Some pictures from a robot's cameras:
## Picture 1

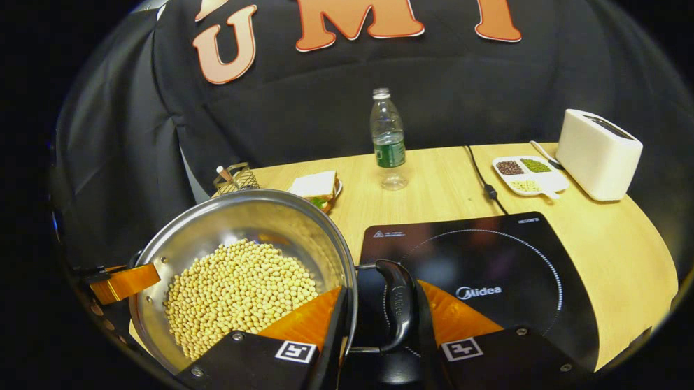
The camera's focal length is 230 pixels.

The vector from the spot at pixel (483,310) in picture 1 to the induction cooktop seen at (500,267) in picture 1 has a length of 6.8 cm.
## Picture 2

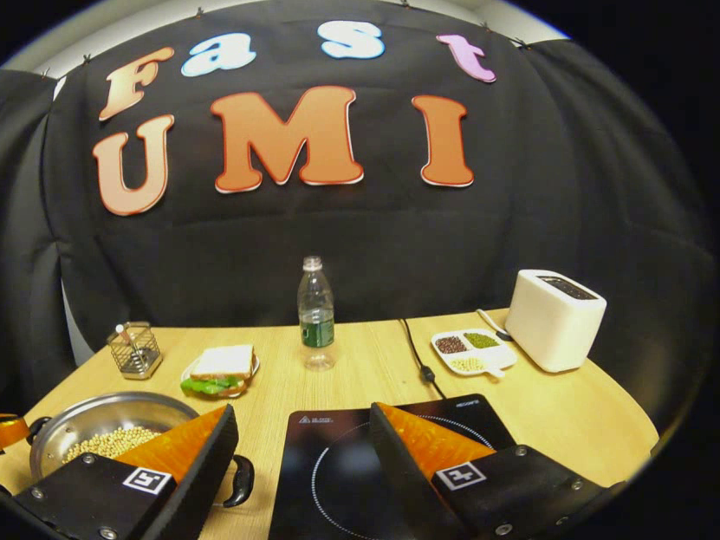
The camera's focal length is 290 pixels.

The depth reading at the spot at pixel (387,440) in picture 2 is 11.4 cm.
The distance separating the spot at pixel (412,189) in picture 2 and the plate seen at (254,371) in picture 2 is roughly 59.6 cm.
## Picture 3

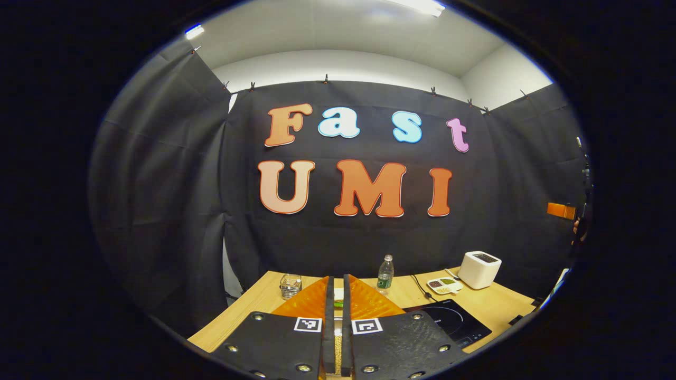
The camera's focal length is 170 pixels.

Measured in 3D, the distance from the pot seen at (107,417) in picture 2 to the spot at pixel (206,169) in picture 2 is 65.4 cm.
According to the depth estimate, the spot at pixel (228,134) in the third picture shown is 83.4 cm from the camera.
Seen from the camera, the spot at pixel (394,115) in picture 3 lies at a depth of 83.6 cm.
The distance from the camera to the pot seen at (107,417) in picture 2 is 23.2 cm.
